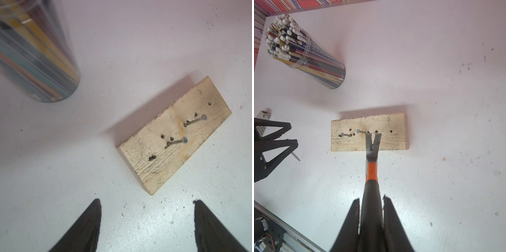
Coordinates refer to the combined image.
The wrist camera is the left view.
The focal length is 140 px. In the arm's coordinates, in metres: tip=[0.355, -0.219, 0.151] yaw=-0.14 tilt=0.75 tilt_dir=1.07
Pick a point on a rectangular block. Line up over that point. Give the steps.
Rectangular block: pixel (171, 160)
Where the gripper would land: (118, 181)
Gap right in the image ≈ 0.072 m
Gap up in the image ≈ 0.029 m
Image right, in the arm's axes = (cos(yaw), sin(yaw)) = (cos(-0.14), sin(-0.14)) = (0.990, -0.140)
Image up, in the arm's axes = (-sin(yaw), cos(yaw)) = (0.140, 0.990)
Move = gap right × image right + gap up × image up = 0.072 × (0.990, -0.140) + 0.029 × (0.140, 0.990) = (0.075, 0.019) m
New position = tip + move = (0.355, -0.219) + (0.075, 0.019) = (0.430, -0.200) m
Distance to move = √(0.075² + 0.019²) = 0.077 m
Lined up already (within 0.02 m)? 0.077 ≥ 0.02, so no
